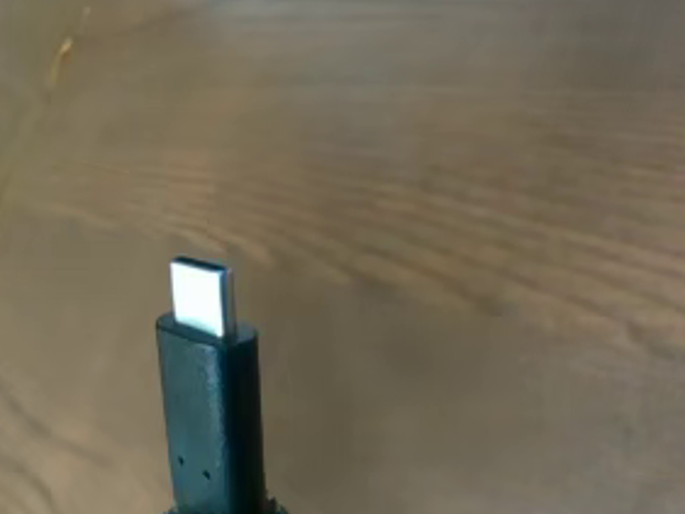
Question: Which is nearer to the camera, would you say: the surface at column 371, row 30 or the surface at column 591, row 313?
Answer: the surface at column 591, row 313

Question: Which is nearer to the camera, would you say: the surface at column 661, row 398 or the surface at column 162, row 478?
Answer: the surface at column 661, row 398

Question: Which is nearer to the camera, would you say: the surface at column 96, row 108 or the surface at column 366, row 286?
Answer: the surface at column 366, row 286

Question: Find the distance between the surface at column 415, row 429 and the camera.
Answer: 43.6 centimetres

